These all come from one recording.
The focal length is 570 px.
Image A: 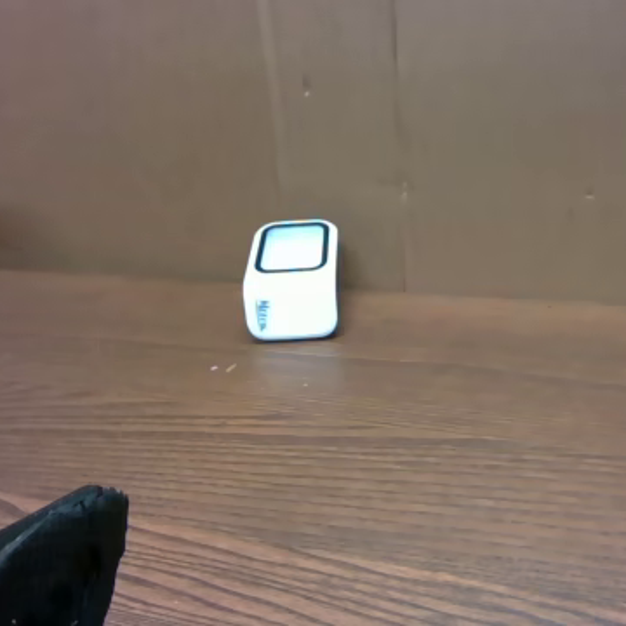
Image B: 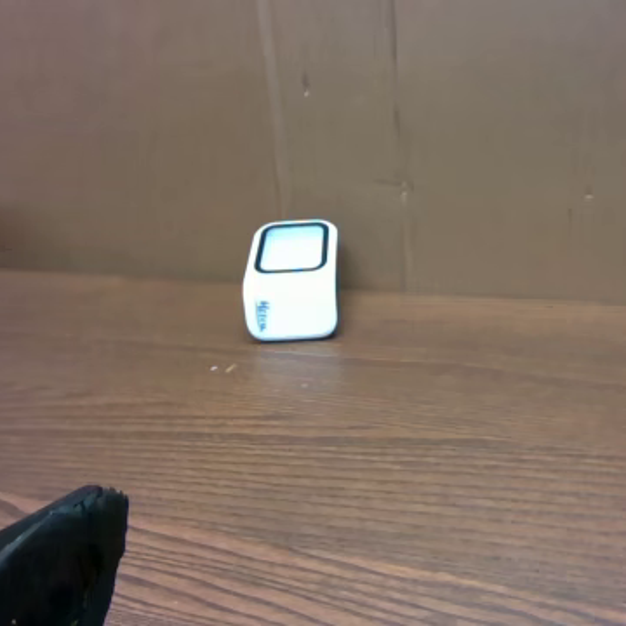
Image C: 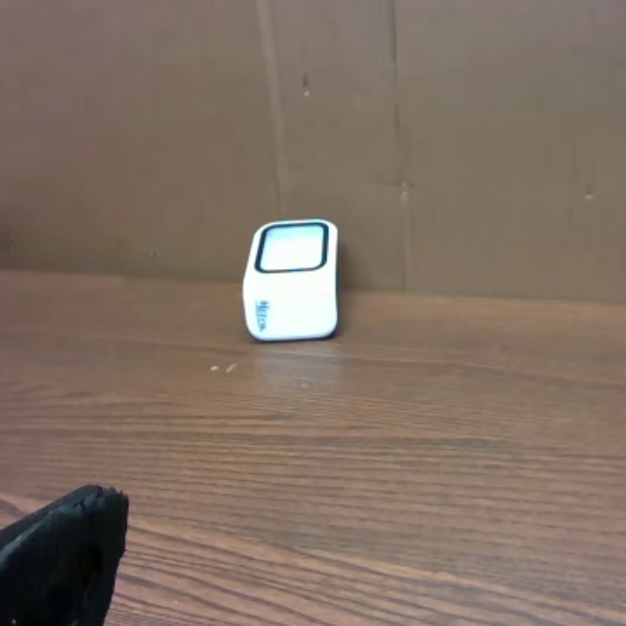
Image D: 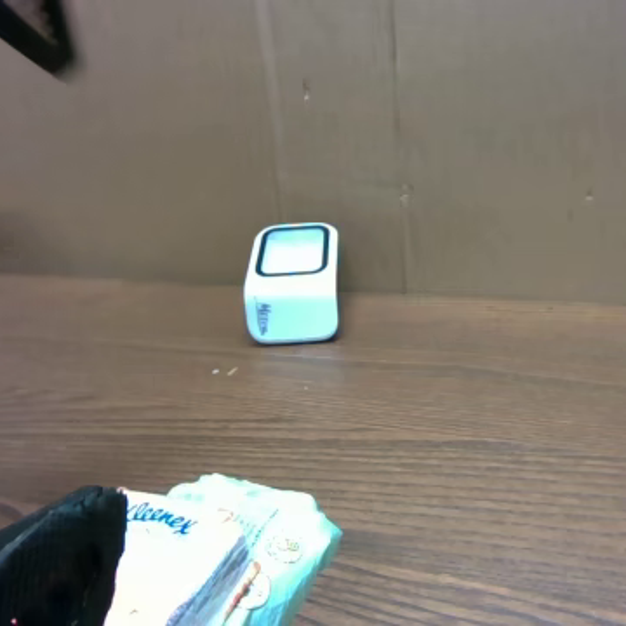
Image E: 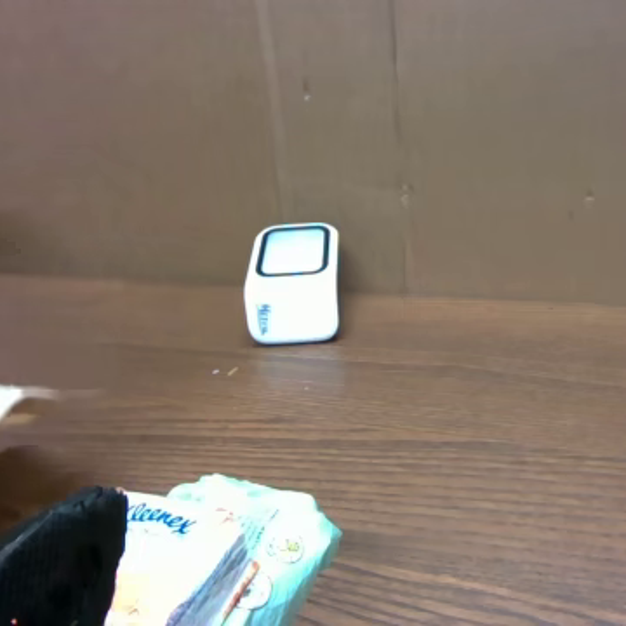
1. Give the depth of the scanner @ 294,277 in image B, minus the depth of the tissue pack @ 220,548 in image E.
14.8 inches
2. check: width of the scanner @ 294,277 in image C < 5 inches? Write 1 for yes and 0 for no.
1
